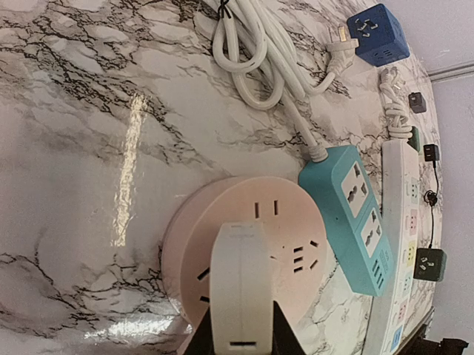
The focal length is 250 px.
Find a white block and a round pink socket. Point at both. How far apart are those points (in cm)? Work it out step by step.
White block: pixel (238, 281), depth ~ 6.0 cm
Round pink socket: pixel (285, 222), depth ~ 13.1 cm
Gap across the image ~ 2.4 cm
Depth gap = 13.1 - 6.0 = 7.1 cm
Total distance = sqrt(gap across the image**2 + depth gap**2) = sqrt(2.4**2 + 7.1**2) = 7.5 cm
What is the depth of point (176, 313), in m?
0.127
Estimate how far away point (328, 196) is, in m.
0.173
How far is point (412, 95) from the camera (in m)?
0.380
